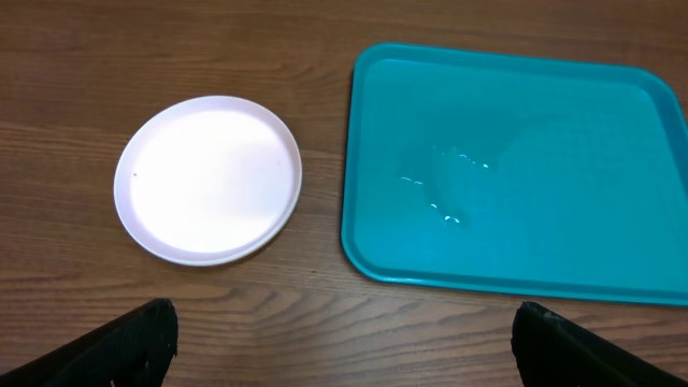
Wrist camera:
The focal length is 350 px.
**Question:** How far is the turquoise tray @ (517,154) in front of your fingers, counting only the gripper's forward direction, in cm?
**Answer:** The turquoise tray @ (517,154): 32.0 centimetres.

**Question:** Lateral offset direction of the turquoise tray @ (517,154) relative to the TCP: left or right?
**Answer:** My answer: right.

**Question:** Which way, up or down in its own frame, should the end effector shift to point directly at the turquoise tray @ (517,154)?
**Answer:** It's down in the gripper's frame.

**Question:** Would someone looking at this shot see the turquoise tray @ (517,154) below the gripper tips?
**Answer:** No.

